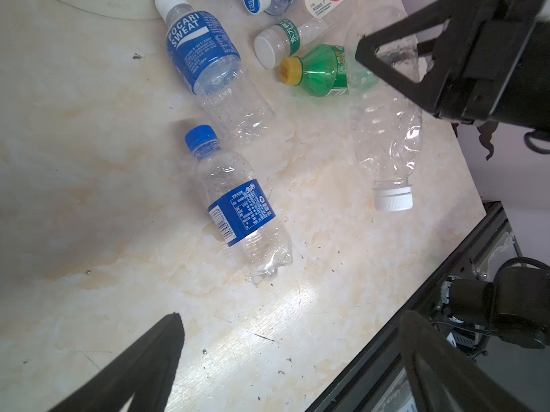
The yellow-capped green bottle at 316,72 is the target. How far do I shift sideways and vertically to align in inches? Roughly is fine. Just the number. Positive means right and down. 2, -3
For alignment with the blue-capped bottle at 231,193, would you move the gripper left or right? left
Which vertical adjustment, up or down in the camera picture, aims the jaws straight at the bottle cap at 290,63? up
